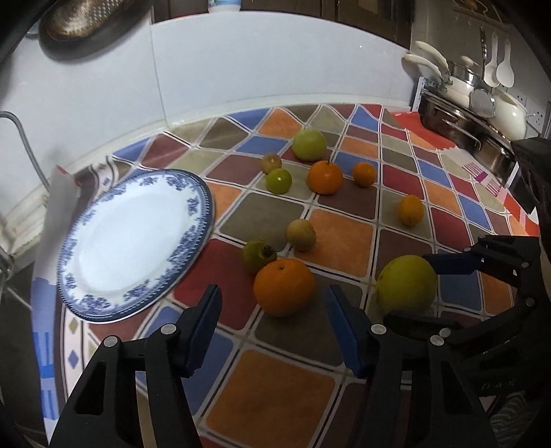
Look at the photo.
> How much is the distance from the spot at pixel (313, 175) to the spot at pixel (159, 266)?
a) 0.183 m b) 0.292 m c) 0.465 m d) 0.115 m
a
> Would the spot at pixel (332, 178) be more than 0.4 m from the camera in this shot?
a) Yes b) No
b
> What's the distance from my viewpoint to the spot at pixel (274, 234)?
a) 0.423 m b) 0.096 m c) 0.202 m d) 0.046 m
c
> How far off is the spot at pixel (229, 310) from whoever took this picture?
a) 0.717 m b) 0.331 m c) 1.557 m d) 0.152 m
d
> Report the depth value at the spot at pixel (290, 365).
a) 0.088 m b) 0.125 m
b
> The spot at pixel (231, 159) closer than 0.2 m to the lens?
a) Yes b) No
b
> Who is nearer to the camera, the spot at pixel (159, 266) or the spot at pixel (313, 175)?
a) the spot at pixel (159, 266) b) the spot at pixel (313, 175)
a
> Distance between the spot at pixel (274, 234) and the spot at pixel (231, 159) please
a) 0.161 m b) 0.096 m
a
